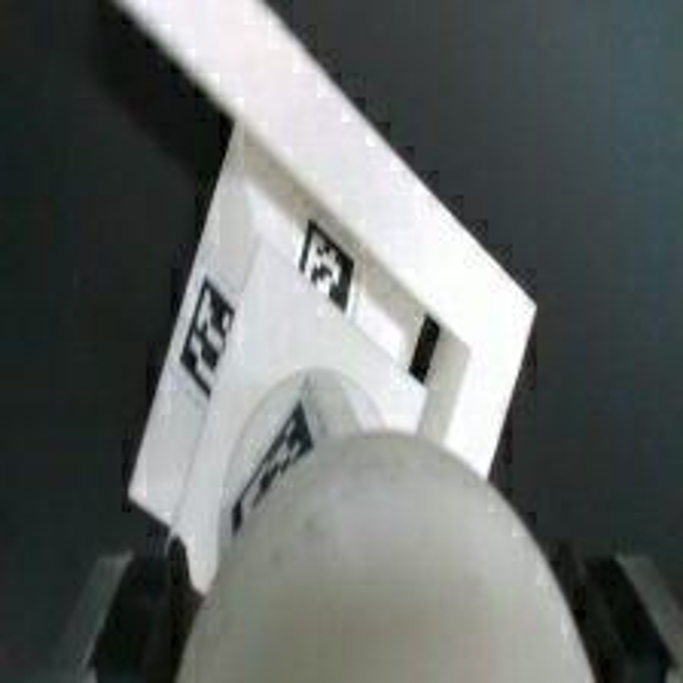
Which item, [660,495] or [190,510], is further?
[660,495]

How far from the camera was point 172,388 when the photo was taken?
179 millimetres

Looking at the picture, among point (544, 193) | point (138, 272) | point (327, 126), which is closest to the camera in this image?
point (327, 126)

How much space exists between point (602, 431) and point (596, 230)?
2.08 inches

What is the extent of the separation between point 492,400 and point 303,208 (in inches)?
3.15

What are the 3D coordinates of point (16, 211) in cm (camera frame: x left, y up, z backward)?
(11.5, 2.4, -16.8)

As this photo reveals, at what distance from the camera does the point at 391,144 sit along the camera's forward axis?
0.193 m

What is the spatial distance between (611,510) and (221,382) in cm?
18.4

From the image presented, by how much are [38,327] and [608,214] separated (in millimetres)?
232

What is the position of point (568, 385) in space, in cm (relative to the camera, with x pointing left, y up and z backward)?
(-10.1, -1.3, -21.9)

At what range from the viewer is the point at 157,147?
17.6cm

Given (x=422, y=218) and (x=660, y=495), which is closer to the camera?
(x=422, y=218)

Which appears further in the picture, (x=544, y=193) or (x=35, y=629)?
(x=544, y=193)

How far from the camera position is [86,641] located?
0.070 metres

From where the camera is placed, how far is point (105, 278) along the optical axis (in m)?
0.176

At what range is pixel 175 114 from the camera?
17.6 cm

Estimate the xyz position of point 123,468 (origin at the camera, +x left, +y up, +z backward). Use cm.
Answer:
(8.4, -2.8, -18.3)

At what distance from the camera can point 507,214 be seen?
205 mm

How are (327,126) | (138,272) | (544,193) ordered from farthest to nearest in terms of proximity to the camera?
(544,193) → (138,272) → (327,126)

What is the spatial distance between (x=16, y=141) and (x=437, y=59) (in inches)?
6.09

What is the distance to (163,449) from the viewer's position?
18.0 centimetres

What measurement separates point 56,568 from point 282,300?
10.5cm

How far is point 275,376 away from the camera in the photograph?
0.541 feet
